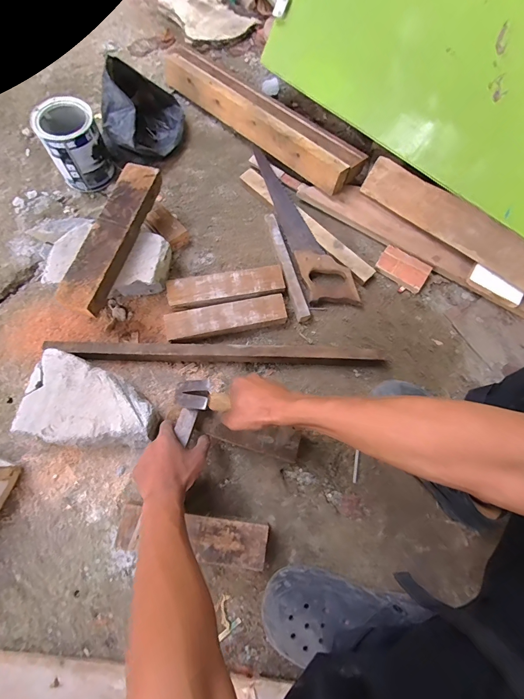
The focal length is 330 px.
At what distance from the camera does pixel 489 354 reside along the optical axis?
646 mm

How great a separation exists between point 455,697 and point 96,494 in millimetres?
509

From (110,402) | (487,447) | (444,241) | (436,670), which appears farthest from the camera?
(444,241)

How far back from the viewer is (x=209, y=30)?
86.6 centimetres

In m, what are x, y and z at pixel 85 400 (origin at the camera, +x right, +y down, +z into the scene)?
(-0.272, 0.079, 0.511)

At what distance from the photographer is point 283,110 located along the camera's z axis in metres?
0.732

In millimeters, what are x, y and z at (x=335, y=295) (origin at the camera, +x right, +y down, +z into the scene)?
(143, -104, 647)

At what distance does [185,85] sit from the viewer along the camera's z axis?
0.774m

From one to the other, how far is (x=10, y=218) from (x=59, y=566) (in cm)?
67.7

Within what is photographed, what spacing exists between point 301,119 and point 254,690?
3.343 ft

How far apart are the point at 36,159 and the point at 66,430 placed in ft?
2.117

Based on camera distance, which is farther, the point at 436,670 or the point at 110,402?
the point at 110,402

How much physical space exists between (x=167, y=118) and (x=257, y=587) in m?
0.963

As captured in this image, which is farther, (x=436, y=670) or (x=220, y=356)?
(x=220, y=356)

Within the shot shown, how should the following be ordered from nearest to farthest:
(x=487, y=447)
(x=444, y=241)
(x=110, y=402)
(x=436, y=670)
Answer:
1. (x=487, y=447)
2. (x=436, y=670)
3. (x=110, y=402)
4. (x=444, y=241)

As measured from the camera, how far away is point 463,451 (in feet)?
0.910

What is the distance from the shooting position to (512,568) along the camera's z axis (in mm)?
384

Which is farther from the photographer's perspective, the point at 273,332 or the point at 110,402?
the point at 273,332

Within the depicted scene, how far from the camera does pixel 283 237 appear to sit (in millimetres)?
684

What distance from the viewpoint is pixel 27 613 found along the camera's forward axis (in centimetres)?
48.8

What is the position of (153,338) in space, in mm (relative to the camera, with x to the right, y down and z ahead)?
(-206, -20, 633)

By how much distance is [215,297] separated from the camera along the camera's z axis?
62.2cm

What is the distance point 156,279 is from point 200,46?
2.305 ft
